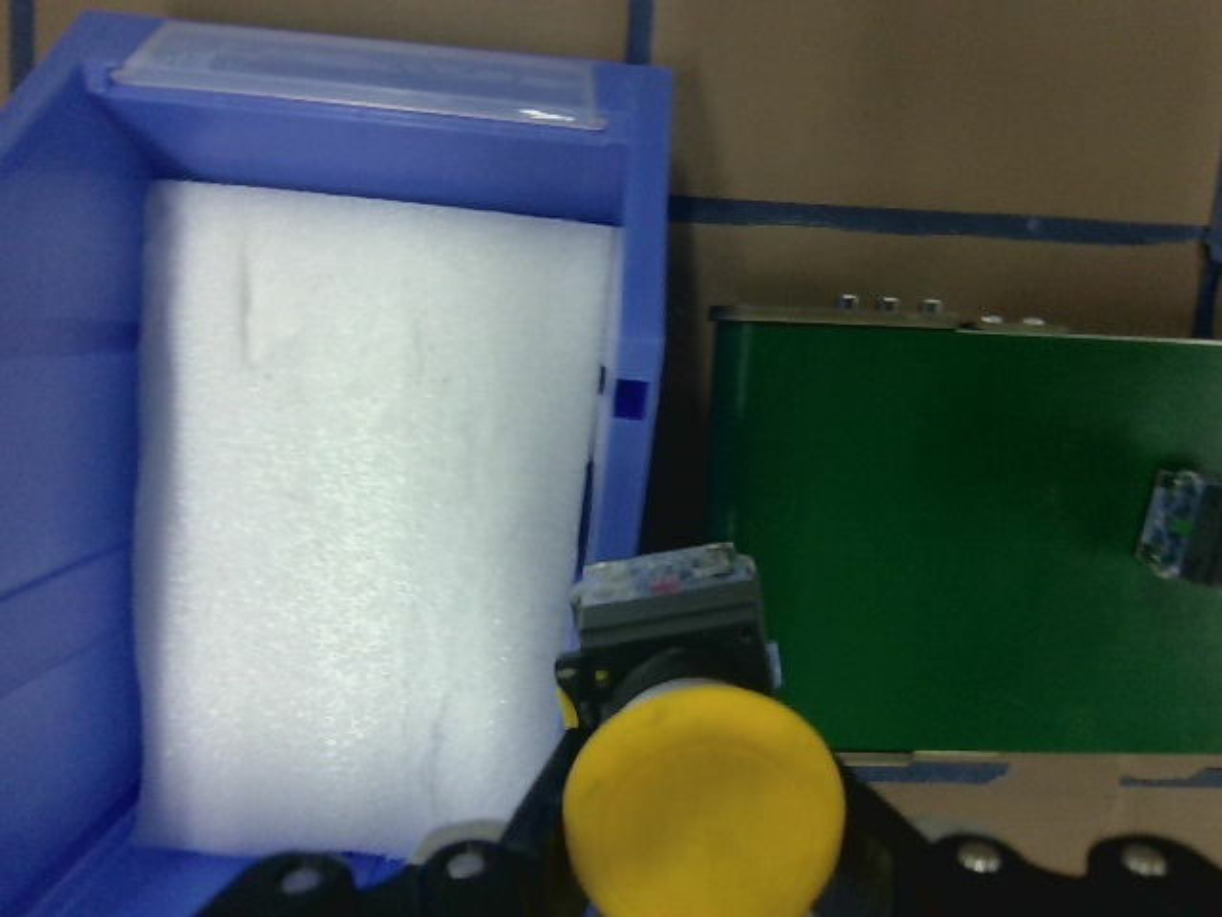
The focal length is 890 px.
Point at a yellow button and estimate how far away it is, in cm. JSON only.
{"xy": [707, 793], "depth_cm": 11.7}
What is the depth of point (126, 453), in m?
0.326
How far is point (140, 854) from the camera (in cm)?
34.8
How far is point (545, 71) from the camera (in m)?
0.300
